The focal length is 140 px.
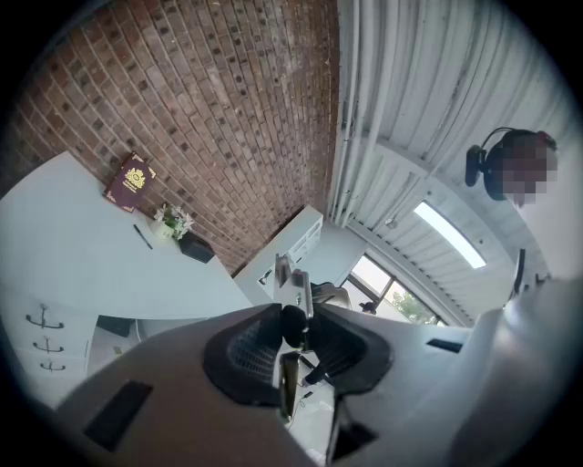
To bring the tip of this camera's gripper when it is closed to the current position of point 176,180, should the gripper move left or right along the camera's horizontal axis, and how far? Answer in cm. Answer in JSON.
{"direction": "left", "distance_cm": 63.7}

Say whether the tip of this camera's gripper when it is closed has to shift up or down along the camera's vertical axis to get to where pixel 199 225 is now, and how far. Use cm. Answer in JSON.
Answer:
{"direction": "up", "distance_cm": 11.2}

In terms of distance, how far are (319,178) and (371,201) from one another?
114.0 cm

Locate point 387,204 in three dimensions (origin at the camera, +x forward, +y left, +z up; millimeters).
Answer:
(1980, -1561, 484)

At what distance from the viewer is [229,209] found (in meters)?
0.994

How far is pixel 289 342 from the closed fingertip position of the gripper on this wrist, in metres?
0.040

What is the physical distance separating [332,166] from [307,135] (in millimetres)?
855

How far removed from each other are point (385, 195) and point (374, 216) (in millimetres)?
583

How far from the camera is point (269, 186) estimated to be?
3.838 ft

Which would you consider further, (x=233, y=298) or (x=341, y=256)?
(x=341, y=256)

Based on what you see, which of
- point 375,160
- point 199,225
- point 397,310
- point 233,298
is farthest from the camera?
point 397,310

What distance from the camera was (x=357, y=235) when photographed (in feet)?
9.329

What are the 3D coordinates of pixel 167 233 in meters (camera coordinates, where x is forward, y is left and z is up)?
(0.553, 0.638, 0.005)

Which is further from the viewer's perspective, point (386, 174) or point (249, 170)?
point (386, 174)

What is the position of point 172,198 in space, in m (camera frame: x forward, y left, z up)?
(0.618, 0.681, 0.202)

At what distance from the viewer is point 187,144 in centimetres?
51.5

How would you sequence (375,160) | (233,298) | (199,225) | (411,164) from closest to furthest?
1. (233,298)
2. (199,225)
3. (411,164)
4. (375,160)

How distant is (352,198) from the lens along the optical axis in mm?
1939

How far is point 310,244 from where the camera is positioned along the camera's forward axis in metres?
2.201

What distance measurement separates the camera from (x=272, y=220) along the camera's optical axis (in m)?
1.551

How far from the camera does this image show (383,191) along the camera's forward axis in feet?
6.139

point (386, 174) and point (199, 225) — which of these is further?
point (386, 174)

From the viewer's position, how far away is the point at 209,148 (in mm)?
614

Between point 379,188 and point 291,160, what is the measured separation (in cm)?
153.9

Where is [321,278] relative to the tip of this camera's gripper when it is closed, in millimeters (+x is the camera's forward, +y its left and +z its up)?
(2502, -549, -831)

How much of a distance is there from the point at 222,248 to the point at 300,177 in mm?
1070

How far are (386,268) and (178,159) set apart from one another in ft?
11.965
